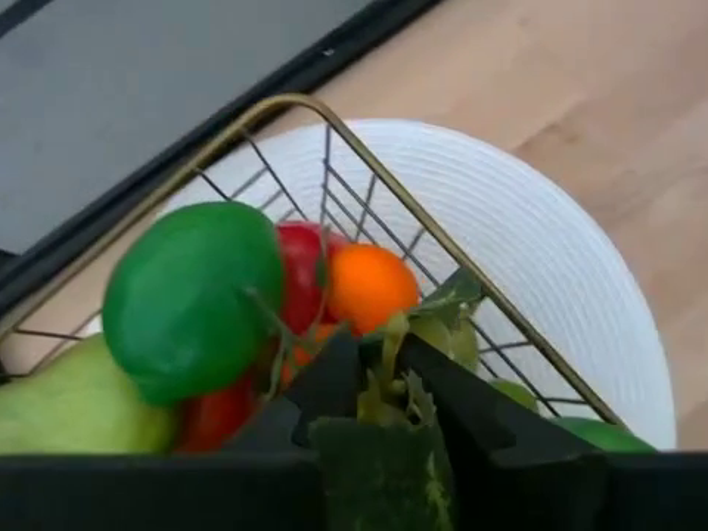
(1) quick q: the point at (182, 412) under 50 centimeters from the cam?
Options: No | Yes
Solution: Yes
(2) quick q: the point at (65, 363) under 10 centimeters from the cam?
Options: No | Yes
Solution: No
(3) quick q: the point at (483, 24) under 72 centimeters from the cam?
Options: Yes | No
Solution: Yes
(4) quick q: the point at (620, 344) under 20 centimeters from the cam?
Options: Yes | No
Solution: No
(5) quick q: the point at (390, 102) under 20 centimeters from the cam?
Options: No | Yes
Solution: No
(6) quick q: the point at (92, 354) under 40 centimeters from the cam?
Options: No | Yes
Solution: Yes
